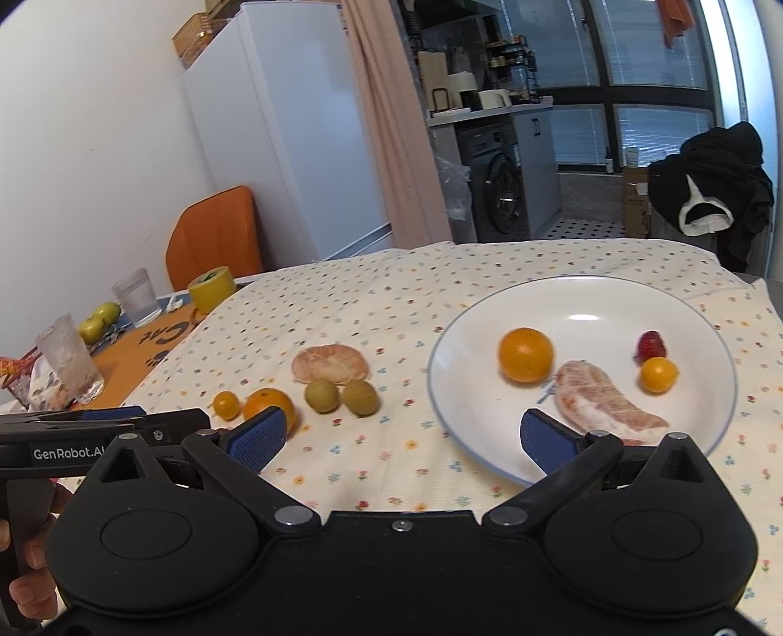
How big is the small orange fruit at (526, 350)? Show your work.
Physical span ≈ 3.7 cm
Opposite edges: (520, 382), (530, 329)
Span in pixels = √((530 − 520)² + (382 − 329)²) = 54 px
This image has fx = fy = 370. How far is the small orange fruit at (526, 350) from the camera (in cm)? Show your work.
Distance = focal length × physical span ÷ span in pixels = 370 × 3.7 ÷ 54 = 25.4 cm
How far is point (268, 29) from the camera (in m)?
0.73
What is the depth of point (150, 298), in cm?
60.4
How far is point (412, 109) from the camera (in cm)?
112.3
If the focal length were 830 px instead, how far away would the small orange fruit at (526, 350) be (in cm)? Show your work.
Distance = focal length × physical span ÷ span in pixels = 830 × 3.7 ÷ 54 = 56.9 cm
